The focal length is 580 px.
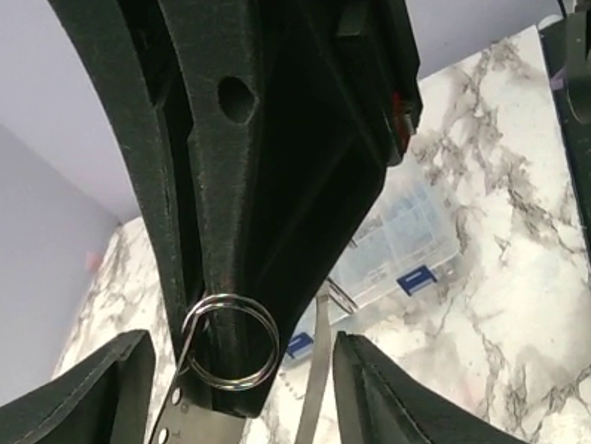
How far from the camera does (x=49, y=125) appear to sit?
0.89 m

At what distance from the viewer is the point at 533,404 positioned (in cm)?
38.7

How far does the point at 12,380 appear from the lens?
0.77 meters

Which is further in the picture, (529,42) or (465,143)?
(529,42)

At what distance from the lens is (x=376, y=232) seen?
0.53m

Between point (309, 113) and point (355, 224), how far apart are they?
0.122 ft

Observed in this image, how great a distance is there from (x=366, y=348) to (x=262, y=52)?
0.216 feet

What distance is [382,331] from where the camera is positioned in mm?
503

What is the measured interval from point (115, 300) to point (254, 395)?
0.74 m

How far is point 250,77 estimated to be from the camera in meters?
0.12

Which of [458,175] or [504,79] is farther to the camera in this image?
[504,79]

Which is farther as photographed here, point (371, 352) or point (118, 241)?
point (118, 241)

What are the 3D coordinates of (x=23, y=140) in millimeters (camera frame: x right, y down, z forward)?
(-432, -129, 914)

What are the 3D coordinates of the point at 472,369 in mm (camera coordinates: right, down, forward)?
(132, 109, 430)

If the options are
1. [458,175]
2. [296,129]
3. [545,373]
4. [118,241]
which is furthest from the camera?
[118,241]

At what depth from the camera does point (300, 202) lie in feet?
0.49

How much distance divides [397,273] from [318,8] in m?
0.37

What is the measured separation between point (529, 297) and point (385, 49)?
0.35m

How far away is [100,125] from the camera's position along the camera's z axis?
878 millimetres

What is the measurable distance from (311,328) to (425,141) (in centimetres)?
25.4

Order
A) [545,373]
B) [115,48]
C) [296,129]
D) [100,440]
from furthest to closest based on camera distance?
[545,373] → [296,129] → [115,48] → [100,440]

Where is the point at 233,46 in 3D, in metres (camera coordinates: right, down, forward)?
(-0.012, -0.033, 0.112)

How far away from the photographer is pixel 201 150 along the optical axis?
0.417ft
